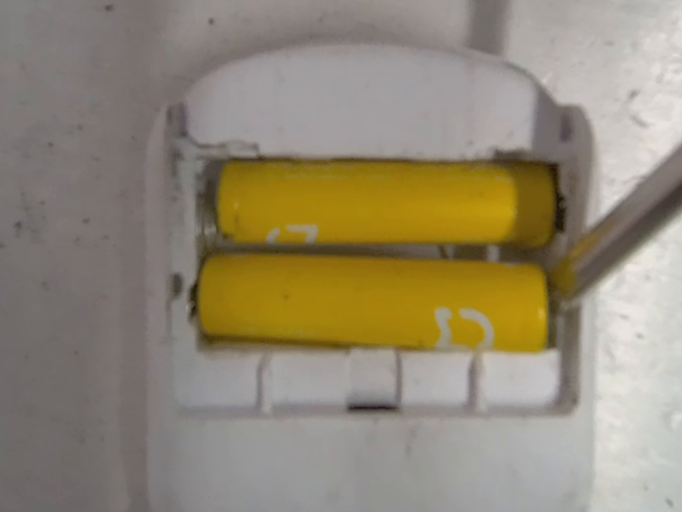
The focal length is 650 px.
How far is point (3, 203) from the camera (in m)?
0.10
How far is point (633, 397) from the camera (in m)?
0.10
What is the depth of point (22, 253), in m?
0.10
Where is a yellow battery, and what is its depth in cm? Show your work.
Pixel: (266, 296)
Opposite edges: (196, 294), (548, 309)
Span in the image = √((548 − 196)² + (309 − 294)²) = 352 px
Actual span ≈ 4.1 cm
Distance from the camera = focal length × actual span ÷ span in the image = 650 × 4.1 ÷ 352 = 7.6 cm
